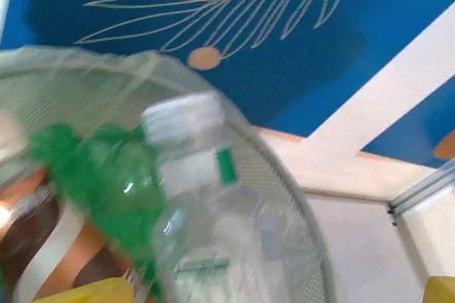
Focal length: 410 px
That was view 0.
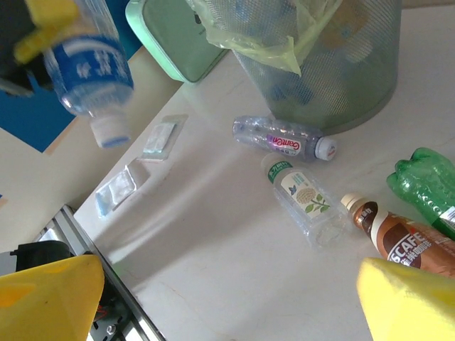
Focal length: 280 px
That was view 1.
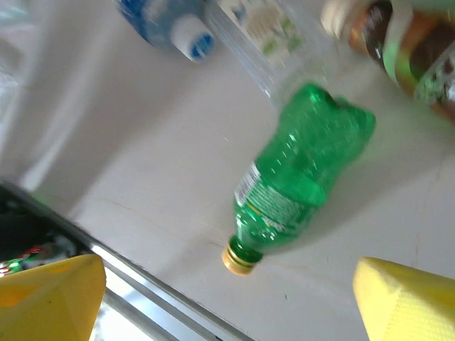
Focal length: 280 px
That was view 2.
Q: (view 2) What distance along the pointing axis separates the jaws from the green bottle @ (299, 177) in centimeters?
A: 9.5cm
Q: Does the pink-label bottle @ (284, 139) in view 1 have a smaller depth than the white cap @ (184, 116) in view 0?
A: nope
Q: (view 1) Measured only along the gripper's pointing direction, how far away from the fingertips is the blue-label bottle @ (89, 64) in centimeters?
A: 17.0cm
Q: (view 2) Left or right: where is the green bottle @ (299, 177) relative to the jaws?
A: right
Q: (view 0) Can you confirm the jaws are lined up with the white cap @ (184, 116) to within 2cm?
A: nope
